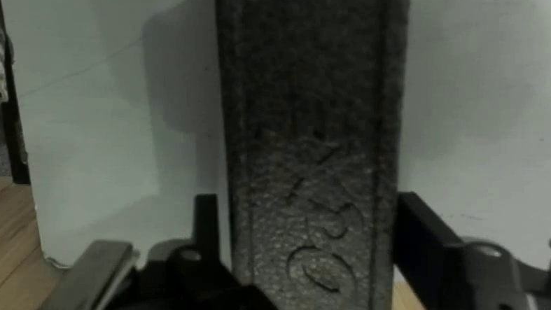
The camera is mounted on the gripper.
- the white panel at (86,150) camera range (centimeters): 18.1
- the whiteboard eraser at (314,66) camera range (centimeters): 14.8
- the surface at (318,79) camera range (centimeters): 14.8
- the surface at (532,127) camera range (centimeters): 17.3
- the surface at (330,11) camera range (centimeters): 14.4
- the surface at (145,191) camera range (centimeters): 18.4
